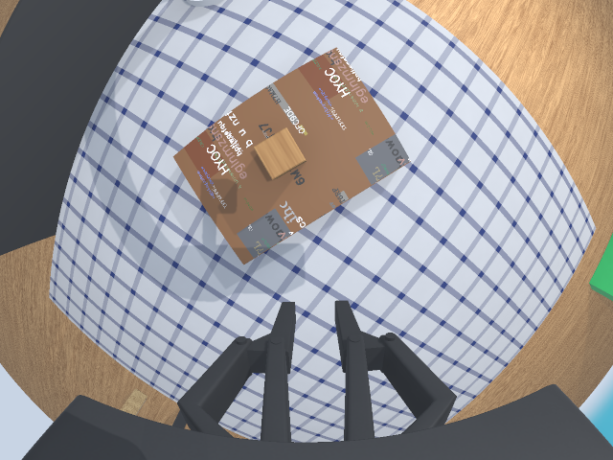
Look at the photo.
For alignment with the spot at pixel (147, 209), how should the TCP move across and up or down in its own frame (metres)? Roughly is fine.
0.23 left, 0.04 up

tcp to the book along the approach axis, how far
(in metres) Roughly is fine. Number only.
0.16

Please say whether the block lies to the right of the robot's hand.
no

Find the left/right offset of the spot at pixel (184, 25) relative to the tips of the gripper. (in metres) Roughly is fine.
0.18 left

how far left right up down to get on the book
(in metres) Roughly is fine.
0.01 right, 0.12 up

Distance between end-effector fingertips and the spot at pixel (510, 180) (metres)? Roughly is fine. Number only.
0.36

With 0.27 m more along my pointing direction, would I still be short of the block?
no

